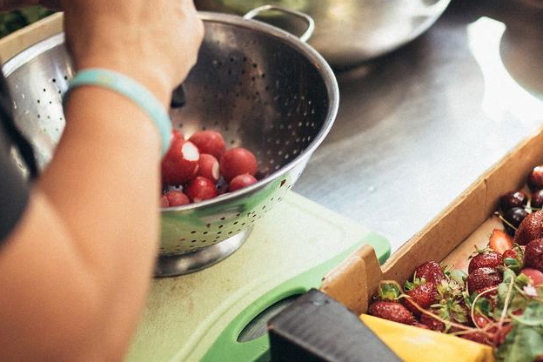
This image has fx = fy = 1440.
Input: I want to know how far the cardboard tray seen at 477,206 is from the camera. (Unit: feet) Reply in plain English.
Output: It's 4 feet away.
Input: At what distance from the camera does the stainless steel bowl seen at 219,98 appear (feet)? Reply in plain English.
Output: Its depth is about 4 feet.
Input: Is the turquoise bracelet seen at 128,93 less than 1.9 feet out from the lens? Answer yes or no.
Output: No.
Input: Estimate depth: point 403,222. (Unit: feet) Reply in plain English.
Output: About 4 feet.
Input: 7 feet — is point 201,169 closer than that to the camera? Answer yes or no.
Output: Yes.
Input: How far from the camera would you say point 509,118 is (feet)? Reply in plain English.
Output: Somewhere near 4 feet.
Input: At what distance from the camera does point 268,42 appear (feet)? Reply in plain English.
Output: I'd estimate 4 feet.
